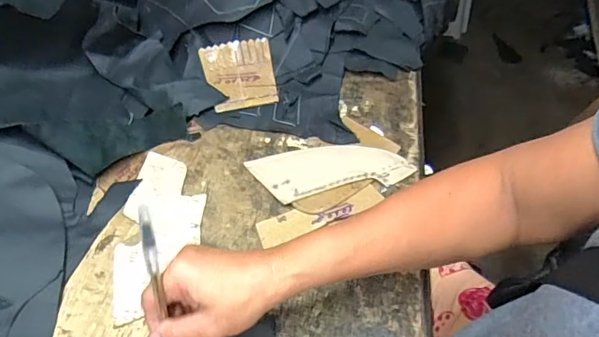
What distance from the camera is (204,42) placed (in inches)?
22.80

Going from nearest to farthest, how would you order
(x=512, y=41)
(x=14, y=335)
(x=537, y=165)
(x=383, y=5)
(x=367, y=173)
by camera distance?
(x=537, y=165)
(x=14, y=335)
(x=367, y=173)
(x=383, y=5)
(x=512, y=41)

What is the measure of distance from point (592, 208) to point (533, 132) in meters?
1.50

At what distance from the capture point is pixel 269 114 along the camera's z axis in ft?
1.79

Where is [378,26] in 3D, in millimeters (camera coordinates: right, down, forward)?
(106, -192, 632)

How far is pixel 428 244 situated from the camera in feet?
1.12

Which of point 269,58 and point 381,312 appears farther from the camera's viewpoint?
point 269,58

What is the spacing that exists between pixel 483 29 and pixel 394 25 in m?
1.48

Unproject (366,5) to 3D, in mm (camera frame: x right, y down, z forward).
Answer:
(90, -221, 634)

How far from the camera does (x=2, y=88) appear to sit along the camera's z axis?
0.51m

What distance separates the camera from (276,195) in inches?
18.87

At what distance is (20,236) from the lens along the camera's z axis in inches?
16.52

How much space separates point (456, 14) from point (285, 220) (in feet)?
5.27

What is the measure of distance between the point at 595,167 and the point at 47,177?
1.562ft

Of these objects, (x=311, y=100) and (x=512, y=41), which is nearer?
(x=311, y=100)

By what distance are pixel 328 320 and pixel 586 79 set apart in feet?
5.52

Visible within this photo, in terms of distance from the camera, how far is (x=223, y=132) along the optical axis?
53.7cm

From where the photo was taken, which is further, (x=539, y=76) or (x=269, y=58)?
(x=539, y=76)

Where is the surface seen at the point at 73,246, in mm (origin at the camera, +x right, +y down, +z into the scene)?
(-218, 75, 437)

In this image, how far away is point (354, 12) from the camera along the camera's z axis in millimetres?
621

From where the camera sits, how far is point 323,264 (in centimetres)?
33.0

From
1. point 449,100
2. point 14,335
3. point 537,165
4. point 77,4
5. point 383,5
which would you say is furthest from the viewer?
point 449,100

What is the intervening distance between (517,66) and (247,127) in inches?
62.08
